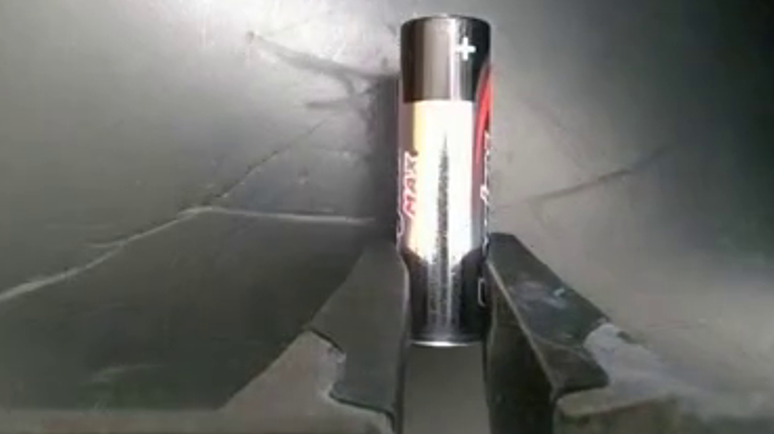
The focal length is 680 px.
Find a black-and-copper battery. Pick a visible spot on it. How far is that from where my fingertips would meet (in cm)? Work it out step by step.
Where the fingertips would meet: pixel (417, 274), depth ~ 10.9 cm
Black-and-copper battery: pixel (441, 156), depth ~ 10.6 cm
Ahead = object depth - fingertip depth = 10.6 - 10.9 = -0.3 cm
Right of the fingertips ~ 0.3 cm
Down from the fingertips ~ -1.9 cm
Total distance = sqrt(ahead**2 + right**2 + down**2) = sqrt((-0.3)**2 + 0.3**2 + (-1.9)**2) = 1.9 cm
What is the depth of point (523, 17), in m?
0.13
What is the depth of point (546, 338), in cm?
7.2
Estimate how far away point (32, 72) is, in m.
0.12
